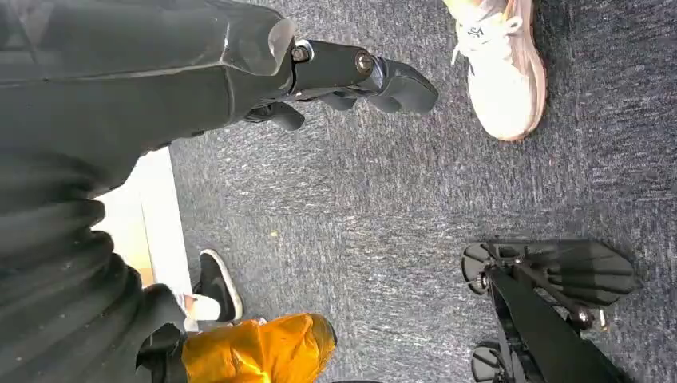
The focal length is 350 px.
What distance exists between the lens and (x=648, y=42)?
335 millimetres

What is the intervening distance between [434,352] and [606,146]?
1.263 feet

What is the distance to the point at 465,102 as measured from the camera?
0.454m

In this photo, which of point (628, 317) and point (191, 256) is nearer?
point (628, 317)

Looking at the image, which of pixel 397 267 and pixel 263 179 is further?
pixel 263 179

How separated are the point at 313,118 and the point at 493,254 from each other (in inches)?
14.50

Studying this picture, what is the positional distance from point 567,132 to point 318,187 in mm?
396

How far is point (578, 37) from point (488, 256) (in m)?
0.272

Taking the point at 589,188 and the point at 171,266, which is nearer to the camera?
the point at 589,188

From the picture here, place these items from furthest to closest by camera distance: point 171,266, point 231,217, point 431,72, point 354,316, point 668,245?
1. point 171,266
2. point 231,217
3. point 354,316
4. point 431,72
5. point 668,245

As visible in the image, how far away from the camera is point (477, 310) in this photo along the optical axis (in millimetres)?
500

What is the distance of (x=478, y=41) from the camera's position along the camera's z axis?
365 mm

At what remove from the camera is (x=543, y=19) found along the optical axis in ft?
1.261

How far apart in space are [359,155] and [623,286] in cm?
37.8

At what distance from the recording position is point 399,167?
533mm

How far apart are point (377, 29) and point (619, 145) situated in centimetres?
34.4

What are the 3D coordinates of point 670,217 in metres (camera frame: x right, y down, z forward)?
(0.340, 0.025, 0.351)

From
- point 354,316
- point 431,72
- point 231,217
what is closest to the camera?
point 431,72

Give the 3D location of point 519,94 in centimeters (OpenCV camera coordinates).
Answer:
(20.3, -11.0, 38.5)

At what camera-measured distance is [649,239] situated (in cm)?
36.4

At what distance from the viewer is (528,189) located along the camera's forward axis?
0.426m

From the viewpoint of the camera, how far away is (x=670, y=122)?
1.106 feet

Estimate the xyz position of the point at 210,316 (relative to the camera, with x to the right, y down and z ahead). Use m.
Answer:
(-0.362, 0.351, 0.984)
